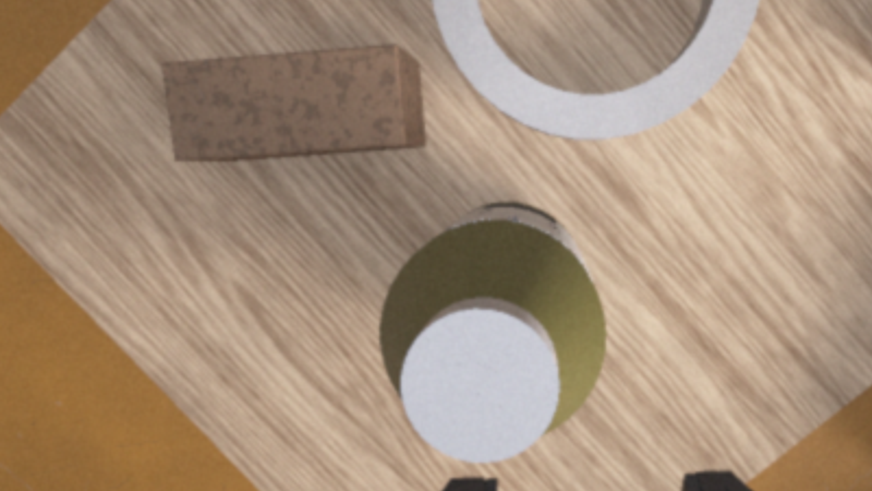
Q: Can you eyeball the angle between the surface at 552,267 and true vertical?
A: 26 degrees
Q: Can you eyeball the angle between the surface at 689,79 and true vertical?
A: 90 degrees
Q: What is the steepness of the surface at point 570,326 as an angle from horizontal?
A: 64 degrees
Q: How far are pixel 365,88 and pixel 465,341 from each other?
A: 11.8 cm
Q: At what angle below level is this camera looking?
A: 81 degrees
